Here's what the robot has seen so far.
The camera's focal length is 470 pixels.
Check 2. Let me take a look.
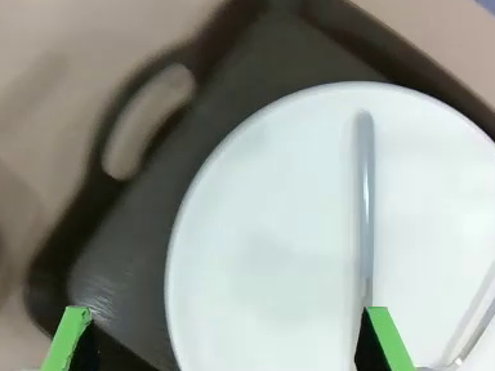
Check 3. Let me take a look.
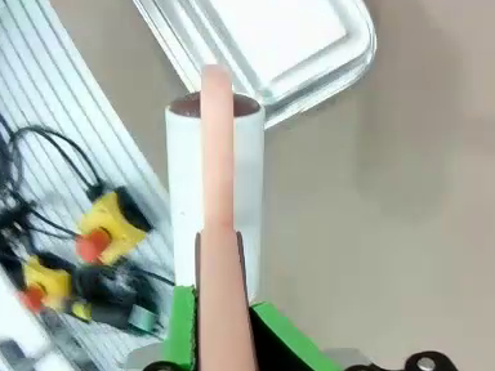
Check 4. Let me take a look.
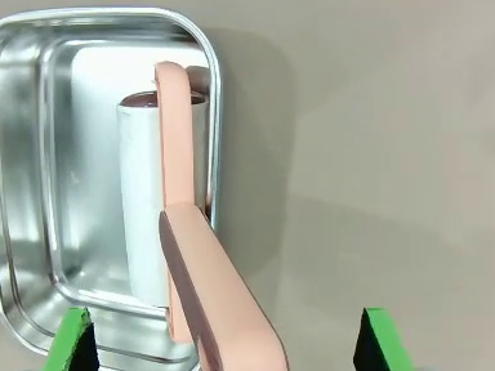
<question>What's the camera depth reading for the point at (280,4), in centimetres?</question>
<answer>22.4</answer>
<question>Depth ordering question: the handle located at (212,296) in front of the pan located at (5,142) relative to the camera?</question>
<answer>Yes.</answer>
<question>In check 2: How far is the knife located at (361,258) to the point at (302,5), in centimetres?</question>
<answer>17.8</answer>
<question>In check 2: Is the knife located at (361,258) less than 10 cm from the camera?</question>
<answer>No.</answer>
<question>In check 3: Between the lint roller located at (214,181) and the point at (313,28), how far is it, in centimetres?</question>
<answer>19.2</answer>
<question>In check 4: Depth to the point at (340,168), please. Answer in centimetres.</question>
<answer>24.1</answer>
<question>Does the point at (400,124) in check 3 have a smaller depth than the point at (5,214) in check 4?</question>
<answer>No.</answer>
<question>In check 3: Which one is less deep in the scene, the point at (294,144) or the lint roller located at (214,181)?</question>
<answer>lint roller located at (214,181)</answer>
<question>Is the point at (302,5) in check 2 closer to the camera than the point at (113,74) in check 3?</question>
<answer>Yes.</answer>
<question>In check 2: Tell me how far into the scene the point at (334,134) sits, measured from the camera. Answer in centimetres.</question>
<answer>29.6</answer>
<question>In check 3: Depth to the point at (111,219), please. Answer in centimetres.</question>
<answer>60.8</answer>
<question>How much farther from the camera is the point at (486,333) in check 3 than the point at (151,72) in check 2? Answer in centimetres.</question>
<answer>6.4</answer>
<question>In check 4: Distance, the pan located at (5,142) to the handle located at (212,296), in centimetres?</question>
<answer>16.4</answer>
